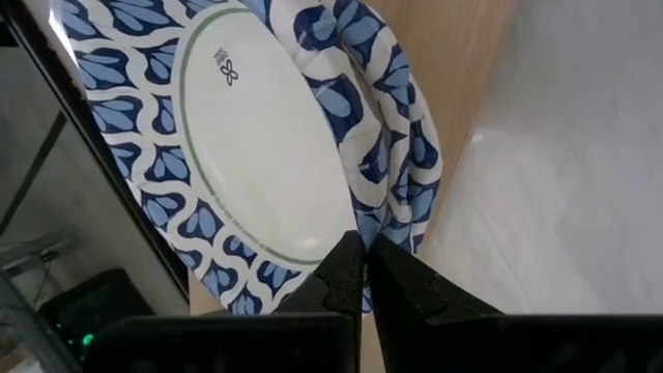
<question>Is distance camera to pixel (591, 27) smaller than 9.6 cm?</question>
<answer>no</answer>
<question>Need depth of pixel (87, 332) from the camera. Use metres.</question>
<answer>2.136</answer>
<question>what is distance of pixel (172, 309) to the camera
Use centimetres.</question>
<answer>233.5</answer>
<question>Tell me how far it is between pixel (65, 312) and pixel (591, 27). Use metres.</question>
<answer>2.776</answer>
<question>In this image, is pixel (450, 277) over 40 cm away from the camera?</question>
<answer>no</answer>
